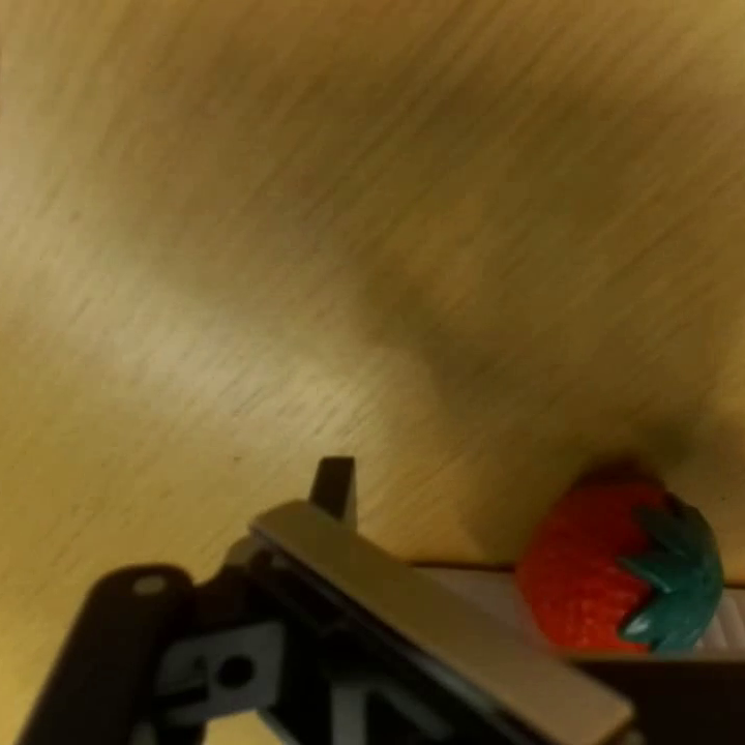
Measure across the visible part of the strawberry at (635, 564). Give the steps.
True size ≈ 4.5 cm
Endpoints: (517, 564), (719, 564)
Size in pixels = 719 - 517 = 202 px
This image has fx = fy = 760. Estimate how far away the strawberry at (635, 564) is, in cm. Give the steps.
Depth = focal length · true size / size in pixels = 760 · 4.5 / 202 = 16.9 cm
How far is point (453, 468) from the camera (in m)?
0.193
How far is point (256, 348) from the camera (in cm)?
17.2
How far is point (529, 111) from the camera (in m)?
0.137
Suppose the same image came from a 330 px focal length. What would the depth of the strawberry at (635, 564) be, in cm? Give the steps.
Depth = focal length · true size / size in pixels = 330 · 4.5 / 202 = 7.4 cm
